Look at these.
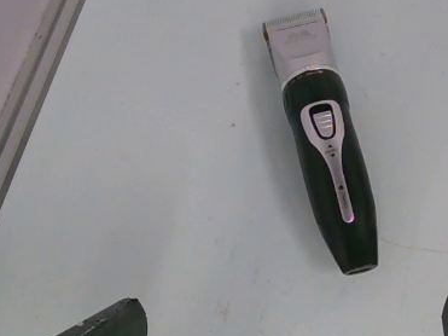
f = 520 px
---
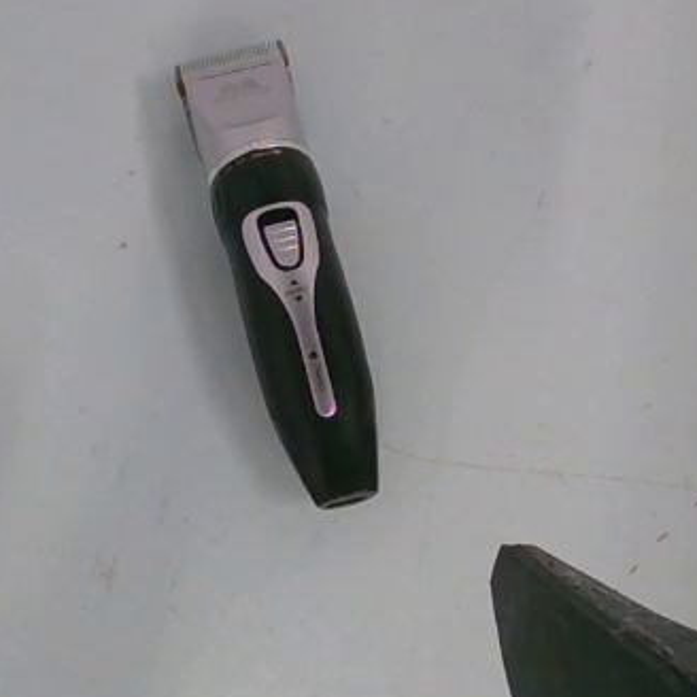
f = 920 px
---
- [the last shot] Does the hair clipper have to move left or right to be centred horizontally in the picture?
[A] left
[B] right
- B
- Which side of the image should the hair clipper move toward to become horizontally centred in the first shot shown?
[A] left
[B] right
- A
